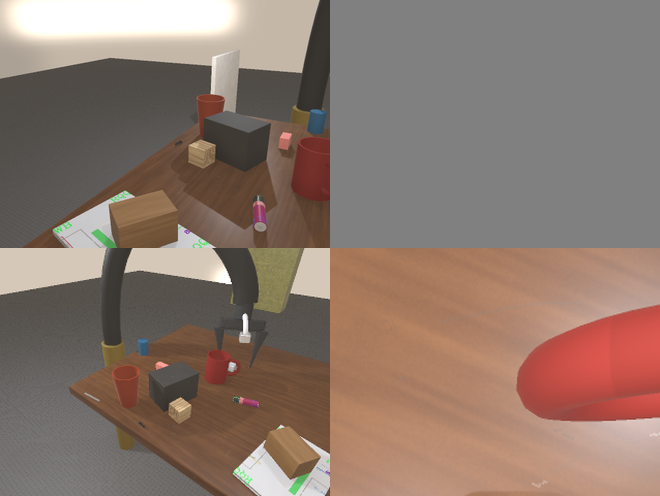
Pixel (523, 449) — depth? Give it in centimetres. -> 12.9
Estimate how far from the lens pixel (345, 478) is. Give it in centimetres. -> 13.3
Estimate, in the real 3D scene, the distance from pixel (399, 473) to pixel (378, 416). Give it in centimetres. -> 1.6
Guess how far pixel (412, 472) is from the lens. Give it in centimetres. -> 13.1
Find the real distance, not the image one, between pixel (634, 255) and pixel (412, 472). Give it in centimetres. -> 7.8
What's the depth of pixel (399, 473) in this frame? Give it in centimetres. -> 13.1
